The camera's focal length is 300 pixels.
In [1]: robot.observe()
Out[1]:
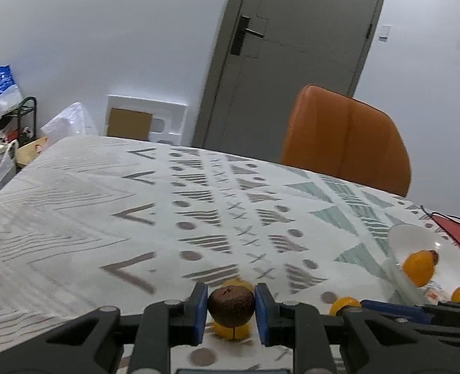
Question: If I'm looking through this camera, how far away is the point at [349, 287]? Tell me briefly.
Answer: Estimated at 0.27 meters.

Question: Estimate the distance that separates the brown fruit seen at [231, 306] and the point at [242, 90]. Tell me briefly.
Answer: Roughly 1.64 meters.

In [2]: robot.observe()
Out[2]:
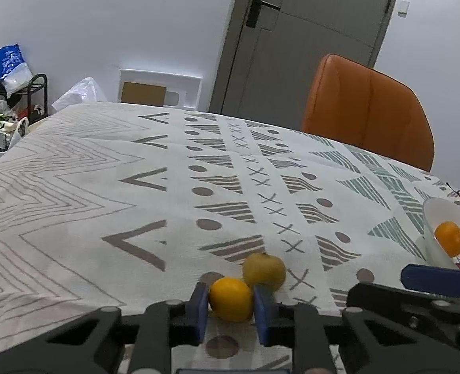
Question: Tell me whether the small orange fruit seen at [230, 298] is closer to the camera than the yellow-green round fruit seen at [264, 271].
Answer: yes

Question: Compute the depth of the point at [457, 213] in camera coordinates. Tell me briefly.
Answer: Depth: 0.31 meters.

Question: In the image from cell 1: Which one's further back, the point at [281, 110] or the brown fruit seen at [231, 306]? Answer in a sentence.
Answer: That would be the point at [281, 110].

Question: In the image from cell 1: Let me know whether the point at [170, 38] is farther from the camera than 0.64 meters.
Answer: yes

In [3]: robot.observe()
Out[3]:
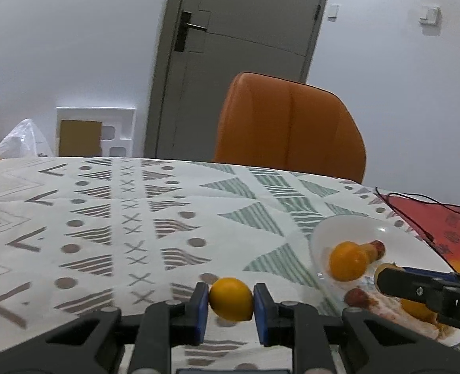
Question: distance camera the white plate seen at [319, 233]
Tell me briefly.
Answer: 0.30 meters from the camera.

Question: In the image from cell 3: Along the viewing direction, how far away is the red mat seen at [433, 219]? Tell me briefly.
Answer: 0.54 meters.

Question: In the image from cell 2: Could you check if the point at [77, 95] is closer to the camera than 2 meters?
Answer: yes

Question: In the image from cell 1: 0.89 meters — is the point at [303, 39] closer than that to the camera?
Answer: no

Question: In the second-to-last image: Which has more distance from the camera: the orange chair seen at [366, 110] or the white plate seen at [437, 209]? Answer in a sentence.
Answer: The orange chair is deeper.

